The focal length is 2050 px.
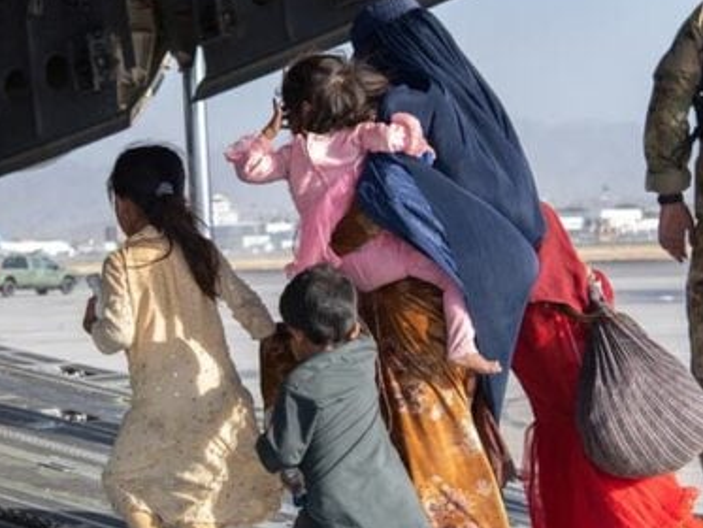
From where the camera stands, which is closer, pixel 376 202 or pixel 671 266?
pixel 376 202

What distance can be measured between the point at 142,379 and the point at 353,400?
680 mm

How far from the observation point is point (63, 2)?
7555mm

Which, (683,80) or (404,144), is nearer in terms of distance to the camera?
(404,144)

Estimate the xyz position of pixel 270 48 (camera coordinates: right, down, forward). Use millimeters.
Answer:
(-281, -748, 7107)

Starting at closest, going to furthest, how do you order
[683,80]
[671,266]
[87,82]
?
[683,80] → [87,82] → [671,266]

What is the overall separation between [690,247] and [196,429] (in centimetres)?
155

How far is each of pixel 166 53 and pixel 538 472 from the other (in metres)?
3.30

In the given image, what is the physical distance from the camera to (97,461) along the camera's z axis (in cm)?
652

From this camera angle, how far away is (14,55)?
7.71 metres

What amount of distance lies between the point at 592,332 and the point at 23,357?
180 inches

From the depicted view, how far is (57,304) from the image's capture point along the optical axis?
1422 inches

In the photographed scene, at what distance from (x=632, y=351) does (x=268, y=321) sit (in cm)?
79

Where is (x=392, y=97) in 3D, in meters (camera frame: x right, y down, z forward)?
(0.08, -0.34, 4.19)

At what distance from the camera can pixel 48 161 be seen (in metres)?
7.82

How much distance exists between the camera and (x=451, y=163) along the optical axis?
422 centimetres

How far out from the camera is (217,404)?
4.47 m

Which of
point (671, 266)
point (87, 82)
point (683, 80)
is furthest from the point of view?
point (671, 266)

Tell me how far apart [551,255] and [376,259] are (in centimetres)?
43

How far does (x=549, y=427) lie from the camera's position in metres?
4.45

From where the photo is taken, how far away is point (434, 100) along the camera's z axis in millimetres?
4219

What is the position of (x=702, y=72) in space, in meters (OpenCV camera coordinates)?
(0.88, -0.48, 5.22)
